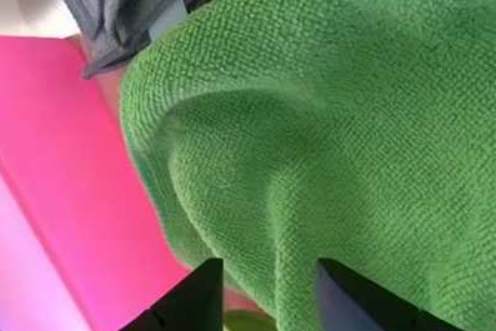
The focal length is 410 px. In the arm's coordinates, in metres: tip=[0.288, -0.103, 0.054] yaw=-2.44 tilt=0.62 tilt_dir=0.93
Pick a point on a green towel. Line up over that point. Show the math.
Green towel: pixel (359, 111)
Going straight down, the gripper lands at: (348, 207)
Error right in the picture: about -0.002 m
Error up in the picture: about 0.033 m
Picture right, in the arm's axes = (cos(yaw), sin(yaw)) = (cos(-2.44), sin(-2.44)) = (-0.764, -0.645)
Picture up, in the arm's axes = (-sin(yaw), cos(yaw)) = (0.645, -0.764)
Move = error right * picture right + error up * picture up = -0.002 * (-0.764, -0.645) + 0.033 * (0.645, -0.764) = (0.023, -0.024) m
Goal = tip + move = (0.288, -0.103) + (0.023, -0.024) = (0.311, -0.127) m
Length of the move = sqrt(0.023^2 + (-0.024)^2) = 0.033 m
Lined up already (within 0.02 m)? 0.033 >= 0.02, so no
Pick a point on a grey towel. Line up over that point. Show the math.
Grey towel: pixel (115, 6)
Going straight down, the gripper lands at: (348, 207)
Error right in the picture: about -0.103 m
Error up in the picture: about 0.065 m
Picture right, in the arm's axes = (cos(yaw), sin(yaw)) = (cos(-2.44), sin(-2.44)) = (-0.764, -0.645)
Picture up, in the arm's axes = (-sin(yaw), cos(yaw)) = (0.645, -0.764)
Move = error right * picture right + error up * picture up = -0.103 * (-0.764, -0.645) + 0.065 * (0.645, -0.764) = (0.121, 0.017) m
Goal = tip + move = (0.288, -0.103) + (0.121, 0.017) = (0.409, -0.086) m
Length of the move = sqrt(0.121^2 + 0.017^2) = 0.122 m
Lined up already (within 0.02 m)? 0.122 >= 0.02, so no
